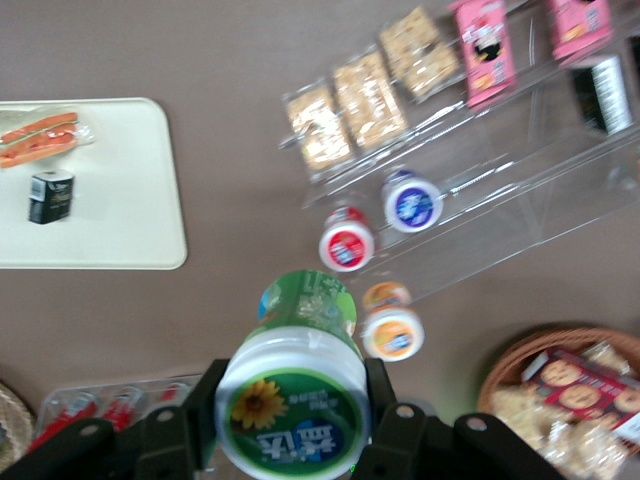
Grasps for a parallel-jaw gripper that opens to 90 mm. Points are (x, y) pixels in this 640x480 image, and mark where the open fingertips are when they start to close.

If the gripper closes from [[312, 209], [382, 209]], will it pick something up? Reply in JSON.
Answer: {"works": false, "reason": "slips"}

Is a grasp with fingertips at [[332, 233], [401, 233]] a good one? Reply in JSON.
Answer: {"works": false, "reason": "finger_hits_object"}

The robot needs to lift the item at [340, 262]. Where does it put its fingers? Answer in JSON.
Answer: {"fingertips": [[312, 240], [381, 241]]}

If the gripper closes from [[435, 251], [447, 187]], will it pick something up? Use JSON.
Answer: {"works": false, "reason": "slips"}

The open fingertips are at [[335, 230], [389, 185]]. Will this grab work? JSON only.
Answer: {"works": false, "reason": "finger_hits_object"}

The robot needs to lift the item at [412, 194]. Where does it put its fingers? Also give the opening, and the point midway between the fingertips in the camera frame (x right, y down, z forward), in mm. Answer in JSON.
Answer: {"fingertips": [[379, 222], [438, 180]], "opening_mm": 80, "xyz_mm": [95, -44, 434]}

